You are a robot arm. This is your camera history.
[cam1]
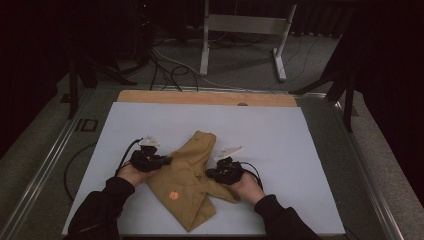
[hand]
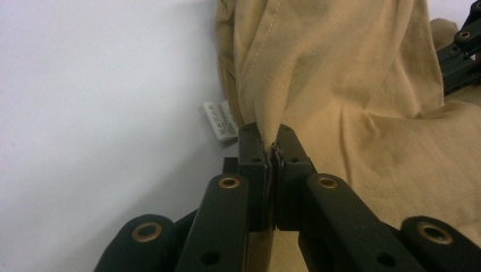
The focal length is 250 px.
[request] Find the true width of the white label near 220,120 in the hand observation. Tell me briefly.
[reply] Something like 1.5 centimeters.
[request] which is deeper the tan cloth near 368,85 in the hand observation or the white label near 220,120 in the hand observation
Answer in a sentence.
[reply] It's the tan cloth.
